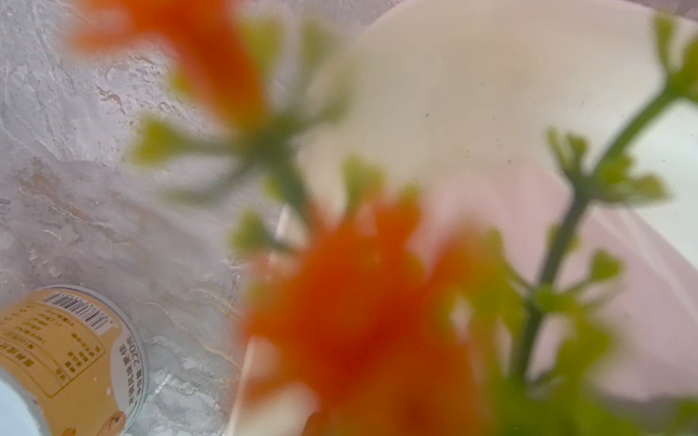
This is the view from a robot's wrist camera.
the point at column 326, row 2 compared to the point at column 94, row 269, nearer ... the point at column 326, row 2
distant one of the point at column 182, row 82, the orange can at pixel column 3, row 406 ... the point at column 182, row 82
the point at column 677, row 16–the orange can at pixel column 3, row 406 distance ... 10.8 inches
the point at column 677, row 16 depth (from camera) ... 6.7 inches
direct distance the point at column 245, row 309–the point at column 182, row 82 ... 3.8 inches
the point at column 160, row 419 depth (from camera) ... 8.8 inches
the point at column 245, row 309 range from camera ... 8.2 inches
